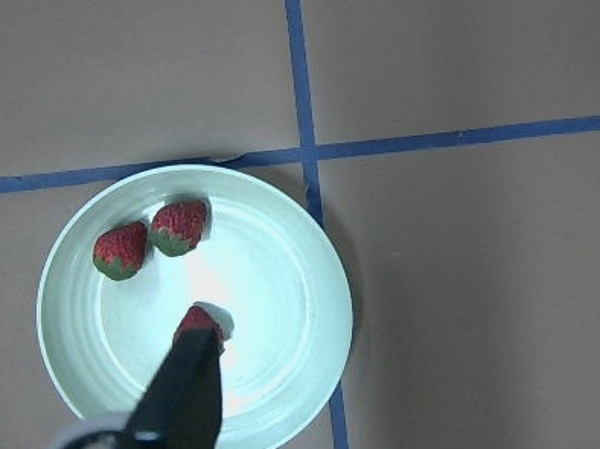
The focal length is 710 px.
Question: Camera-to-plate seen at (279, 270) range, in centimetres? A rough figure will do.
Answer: 48

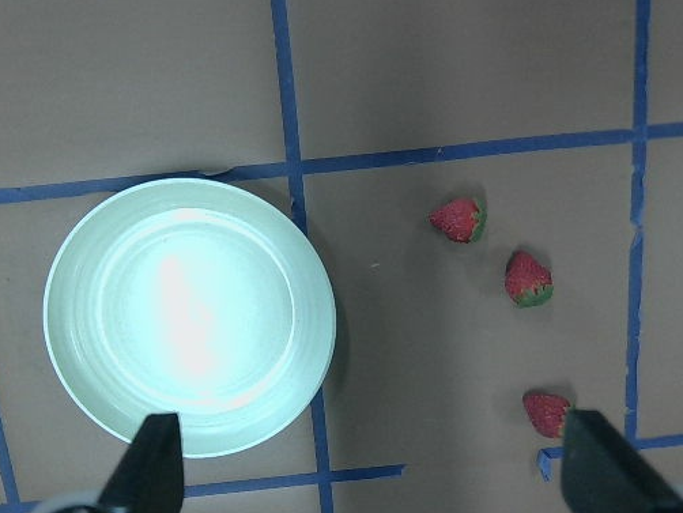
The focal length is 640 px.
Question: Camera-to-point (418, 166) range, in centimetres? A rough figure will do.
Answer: 44

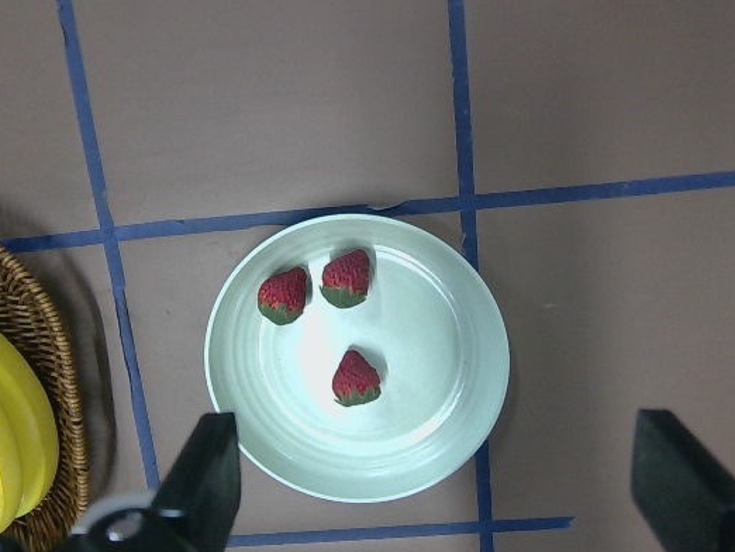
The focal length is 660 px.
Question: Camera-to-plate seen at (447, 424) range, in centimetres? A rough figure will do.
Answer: 45

